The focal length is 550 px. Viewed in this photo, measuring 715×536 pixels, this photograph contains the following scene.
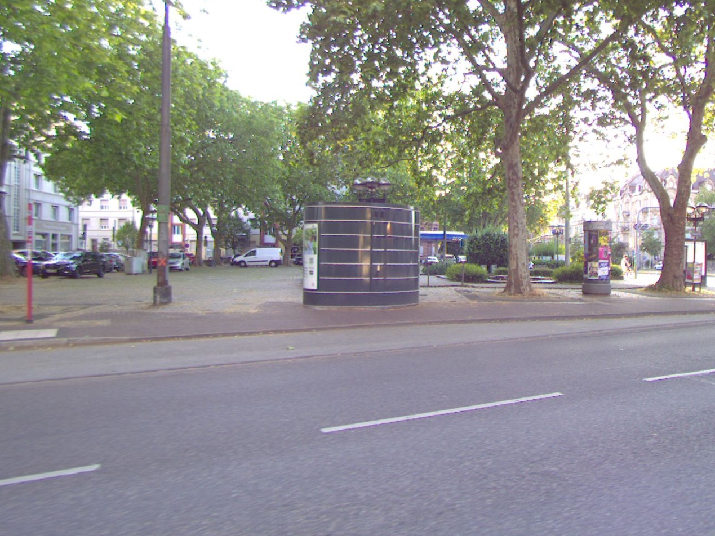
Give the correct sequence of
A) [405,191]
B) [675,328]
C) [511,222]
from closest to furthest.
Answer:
[675,328] → [511,222] → [405,191]

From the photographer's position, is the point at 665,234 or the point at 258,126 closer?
the point at 665,234

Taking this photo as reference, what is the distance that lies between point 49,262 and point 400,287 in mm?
22630

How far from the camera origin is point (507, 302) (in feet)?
52.2

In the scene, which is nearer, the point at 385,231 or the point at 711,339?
the point at 711,339

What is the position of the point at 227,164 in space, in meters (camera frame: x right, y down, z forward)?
(-9.05, -7.04, 40.52)

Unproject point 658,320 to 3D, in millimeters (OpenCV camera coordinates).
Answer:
(7466, 1274, 12981)

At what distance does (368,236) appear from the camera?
14.9m

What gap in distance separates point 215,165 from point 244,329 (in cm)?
3252

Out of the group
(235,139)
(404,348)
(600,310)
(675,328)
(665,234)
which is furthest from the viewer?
(235,139)

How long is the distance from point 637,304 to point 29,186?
66029 millimetres

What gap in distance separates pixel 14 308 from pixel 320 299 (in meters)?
7.05

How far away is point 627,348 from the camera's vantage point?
8927 millimetres

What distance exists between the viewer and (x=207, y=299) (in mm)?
16398

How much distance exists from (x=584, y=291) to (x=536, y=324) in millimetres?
8205

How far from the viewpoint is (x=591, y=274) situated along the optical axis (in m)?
20.6

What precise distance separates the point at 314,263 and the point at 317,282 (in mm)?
534

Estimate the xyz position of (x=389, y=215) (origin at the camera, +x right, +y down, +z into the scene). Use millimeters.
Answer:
(897, -1373, 15125)

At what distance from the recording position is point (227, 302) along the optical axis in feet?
51.0

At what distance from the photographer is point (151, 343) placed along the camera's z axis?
10.2 m

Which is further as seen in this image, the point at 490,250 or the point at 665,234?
the point at 490,250

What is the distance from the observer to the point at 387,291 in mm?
15158

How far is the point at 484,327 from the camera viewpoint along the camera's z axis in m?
11.9
